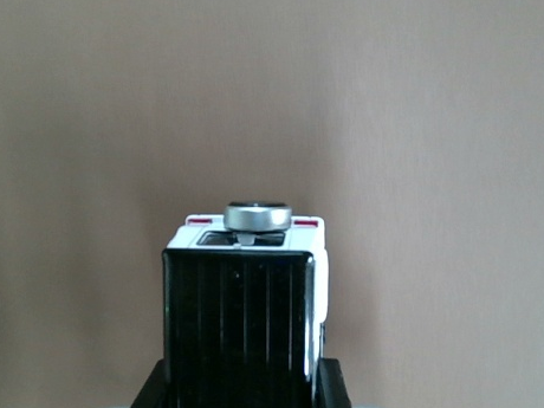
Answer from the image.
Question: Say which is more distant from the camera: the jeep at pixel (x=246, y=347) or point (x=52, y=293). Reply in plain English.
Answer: It's point (x=52, y=293).

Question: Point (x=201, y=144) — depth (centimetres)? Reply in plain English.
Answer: 17 cm, roughly.

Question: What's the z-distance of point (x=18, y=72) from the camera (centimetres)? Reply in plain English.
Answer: It's roughly 17 cm from the lens.

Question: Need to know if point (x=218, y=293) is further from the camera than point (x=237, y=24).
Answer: no

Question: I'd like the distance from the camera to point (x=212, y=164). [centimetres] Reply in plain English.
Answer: Point (x=212, y=164) sits about 17 cm away.

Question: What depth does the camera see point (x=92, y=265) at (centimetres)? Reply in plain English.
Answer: Point (x=92, y=265) sits about 18 cm away.

